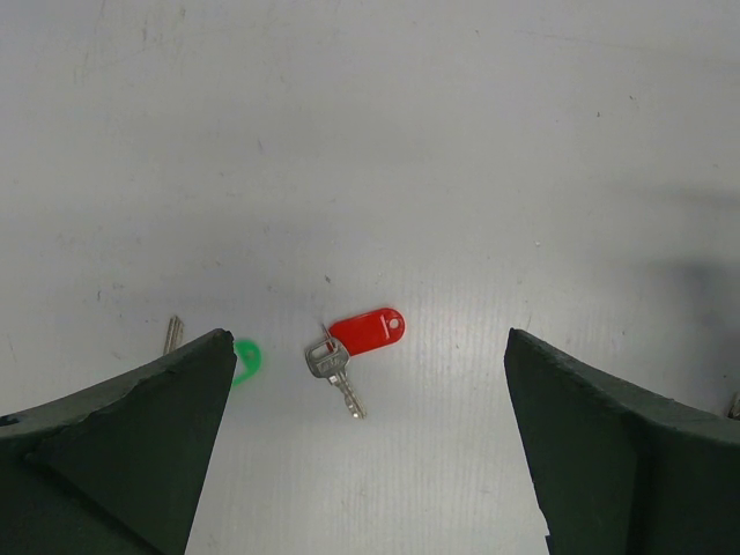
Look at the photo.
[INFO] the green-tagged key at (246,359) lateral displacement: left 0.074 m
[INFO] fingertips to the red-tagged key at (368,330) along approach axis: 0.071 m
